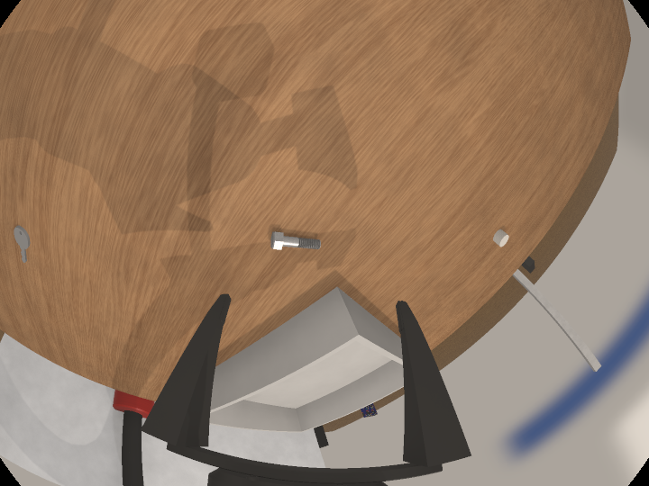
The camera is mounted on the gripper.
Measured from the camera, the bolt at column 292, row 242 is 175 millimeters away.
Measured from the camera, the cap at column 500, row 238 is 258 millimeters away.
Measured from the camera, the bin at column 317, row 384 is 364 millimeters away.
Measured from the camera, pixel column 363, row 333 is 200 millimeters away.
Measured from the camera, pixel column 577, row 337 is 1045 millimeters away.
